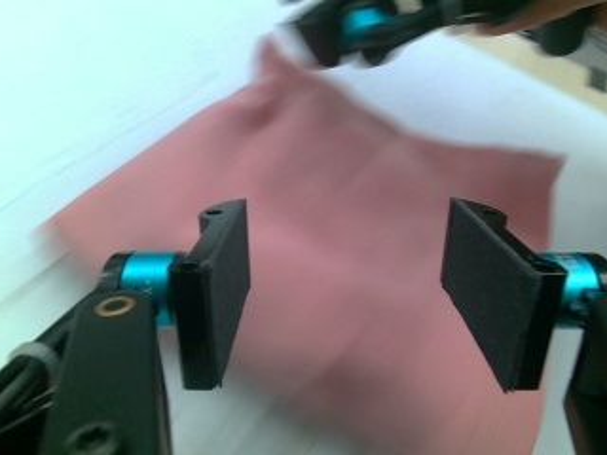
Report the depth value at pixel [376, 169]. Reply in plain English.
Relative to the camera, pixel [376, 169] sits at a depth of 23.1 centimeters.

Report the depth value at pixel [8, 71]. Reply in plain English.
Relative to the camera, pixel [8, 71] sits at a depth of 23.6 centimeters.

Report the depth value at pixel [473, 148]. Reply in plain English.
Relative to the camera, pixel [473, 148] sits at a depth of 25.3 centimeters.

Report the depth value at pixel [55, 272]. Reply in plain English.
Relative to the camera, pixel [55, 272] sits at a depth of 16.3 centimeters.

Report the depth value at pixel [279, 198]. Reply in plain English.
Relative to the camera, pixel [279, 198] sits at a depth of 20.5 centimeters.

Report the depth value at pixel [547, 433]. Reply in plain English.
Relative to the camera, pixel [547, 433] sits at a depth of 16.3 centimeters.

